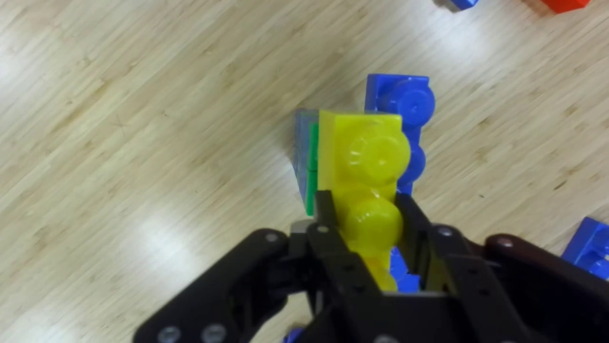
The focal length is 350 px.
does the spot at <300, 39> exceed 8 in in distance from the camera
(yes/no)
yes
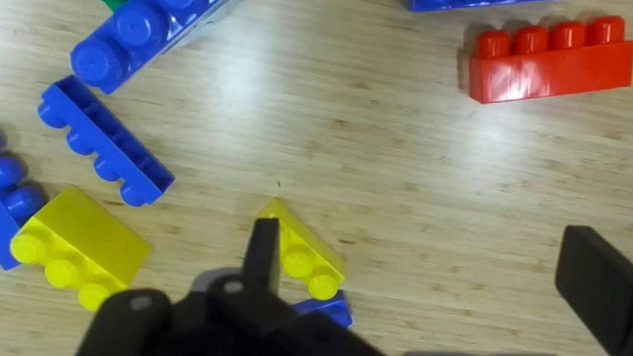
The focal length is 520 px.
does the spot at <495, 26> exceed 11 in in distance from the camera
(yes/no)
yes
